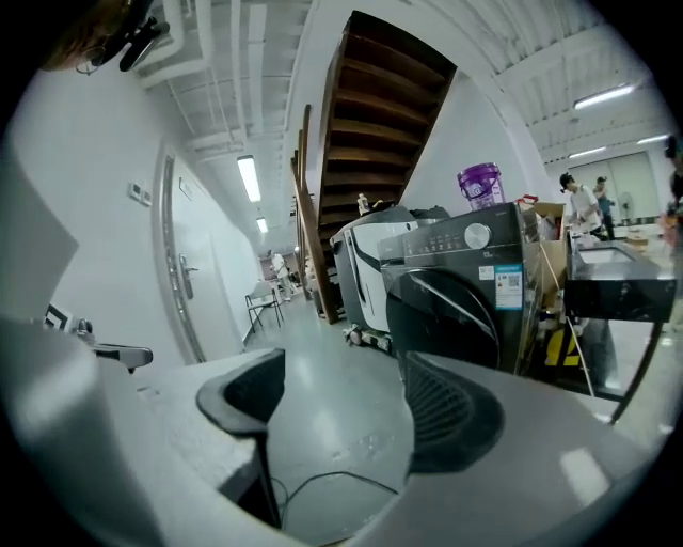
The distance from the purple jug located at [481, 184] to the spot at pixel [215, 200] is 2.86 m.
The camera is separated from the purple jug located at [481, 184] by 0.40 m.
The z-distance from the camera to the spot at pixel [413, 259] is 0.55 m.
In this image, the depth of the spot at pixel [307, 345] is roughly 1.66 m.
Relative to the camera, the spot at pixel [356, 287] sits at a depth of 1.21 m.
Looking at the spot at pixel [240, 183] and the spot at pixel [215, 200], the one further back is the spot at pixel [240, 183].
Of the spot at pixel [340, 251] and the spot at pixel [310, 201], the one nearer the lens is the spot at pixel [340, 251].
